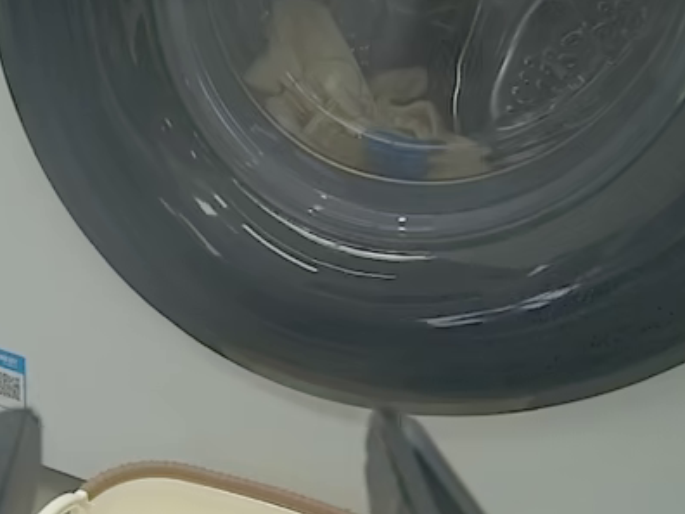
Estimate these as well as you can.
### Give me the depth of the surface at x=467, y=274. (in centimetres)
49.2 centimetres.

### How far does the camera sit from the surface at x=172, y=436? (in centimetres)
65.2 centimetres.

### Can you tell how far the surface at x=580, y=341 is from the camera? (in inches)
18.7 inches.

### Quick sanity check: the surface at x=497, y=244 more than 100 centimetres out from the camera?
Nope.

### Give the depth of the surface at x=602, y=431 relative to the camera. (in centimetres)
56.2 centimetres.

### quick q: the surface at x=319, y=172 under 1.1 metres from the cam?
Yep.

